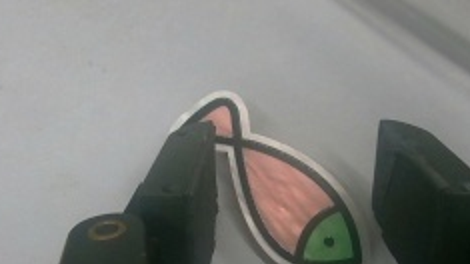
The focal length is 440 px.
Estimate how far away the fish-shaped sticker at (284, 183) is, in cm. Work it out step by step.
Actual size ≈ 2.3 cm
Opposite edges: (243, 215), (314, 162)
Apparent size = √((314 - 243)² + (215 - 162)²) = 89 px
Depth = focal length × actual size / apparent size = 440 × 2.3 / 89 = 11.4 cm
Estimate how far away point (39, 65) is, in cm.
12.6
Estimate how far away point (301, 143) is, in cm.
11.9
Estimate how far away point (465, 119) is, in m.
0.125
